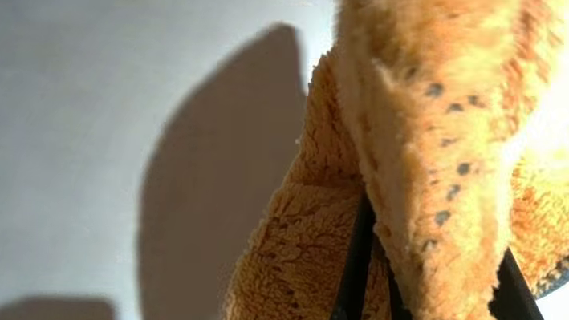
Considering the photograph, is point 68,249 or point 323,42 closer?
point 68,249

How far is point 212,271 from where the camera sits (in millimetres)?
289

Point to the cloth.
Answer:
[436,104]

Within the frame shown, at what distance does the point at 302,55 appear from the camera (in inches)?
13.03

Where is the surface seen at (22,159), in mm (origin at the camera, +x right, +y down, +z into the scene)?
(-133, 1, 297)

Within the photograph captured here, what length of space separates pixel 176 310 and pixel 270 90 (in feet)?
0.449

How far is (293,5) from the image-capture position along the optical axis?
1.116 feet

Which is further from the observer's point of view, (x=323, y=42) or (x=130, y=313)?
(x=323, y=42)

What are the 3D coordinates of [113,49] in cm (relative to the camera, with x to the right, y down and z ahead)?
(-9.4, -6.1, 31.8)

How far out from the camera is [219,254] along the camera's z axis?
0.292 metres

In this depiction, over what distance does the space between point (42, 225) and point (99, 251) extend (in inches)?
1.21

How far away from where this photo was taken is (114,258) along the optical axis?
0.287m

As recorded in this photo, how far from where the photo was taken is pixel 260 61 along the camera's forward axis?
32.6cm

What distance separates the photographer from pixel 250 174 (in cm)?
30.6

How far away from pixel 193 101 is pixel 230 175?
4.8cm

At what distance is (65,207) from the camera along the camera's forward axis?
0.957 ft

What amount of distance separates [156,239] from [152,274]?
1.9cm
